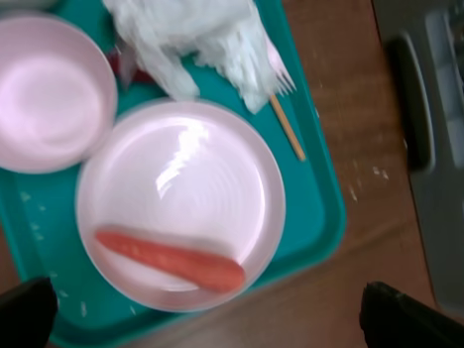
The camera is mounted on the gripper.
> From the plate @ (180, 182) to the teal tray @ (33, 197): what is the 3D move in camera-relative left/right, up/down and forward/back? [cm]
12.7 cm to the left; 1.3 cm down; 2.6 cm back.
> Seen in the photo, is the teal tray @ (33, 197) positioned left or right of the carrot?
Left.
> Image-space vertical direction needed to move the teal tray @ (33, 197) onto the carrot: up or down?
Down.
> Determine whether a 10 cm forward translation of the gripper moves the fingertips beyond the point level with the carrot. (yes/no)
No.
